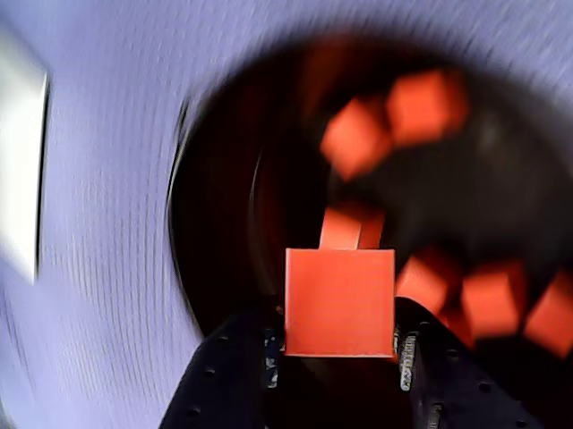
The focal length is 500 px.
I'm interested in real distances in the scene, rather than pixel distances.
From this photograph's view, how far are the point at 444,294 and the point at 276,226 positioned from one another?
10.4cm

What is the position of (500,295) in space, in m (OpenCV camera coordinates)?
(0.078, 0.037, 0.200)

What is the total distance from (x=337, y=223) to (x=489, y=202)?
7.4 centimetres

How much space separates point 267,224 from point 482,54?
14.7 cm

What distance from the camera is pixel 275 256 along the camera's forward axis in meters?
0.274

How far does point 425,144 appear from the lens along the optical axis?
233mm

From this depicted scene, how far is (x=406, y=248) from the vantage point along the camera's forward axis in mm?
248

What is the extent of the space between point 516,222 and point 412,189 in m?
0.055

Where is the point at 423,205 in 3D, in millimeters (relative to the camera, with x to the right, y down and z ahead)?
(50, -3, 240)

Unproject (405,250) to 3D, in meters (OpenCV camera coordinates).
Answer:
(0.042, 0.020, 0.248)

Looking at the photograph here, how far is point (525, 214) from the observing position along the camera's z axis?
0.219 m

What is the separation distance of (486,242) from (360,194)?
69 millimetres

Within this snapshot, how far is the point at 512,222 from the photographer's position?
223 mm

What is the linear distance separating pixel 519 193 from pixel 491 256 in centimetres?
3.5

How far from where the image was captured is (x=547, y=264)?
0.217 metres

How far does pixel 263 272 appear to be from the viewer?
27.5 centimetres

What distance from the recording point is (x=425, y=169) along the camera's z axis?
236 millimetres

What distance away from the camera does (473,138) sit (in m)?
0.223
